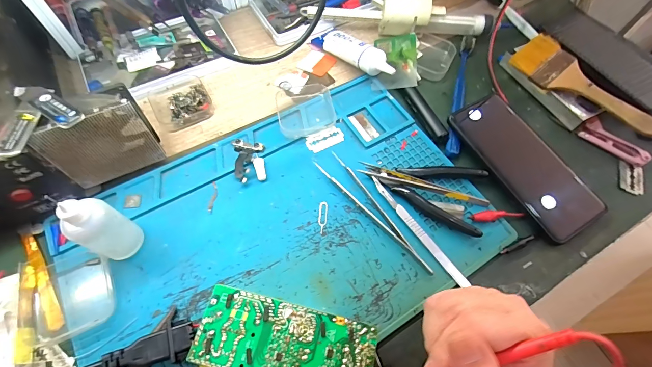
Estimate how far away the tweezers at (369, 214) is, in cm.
30.9
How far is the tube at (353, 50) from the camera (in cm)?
39.5
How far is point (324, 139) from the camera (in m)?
0.350
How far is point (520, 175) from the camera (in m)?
0.325
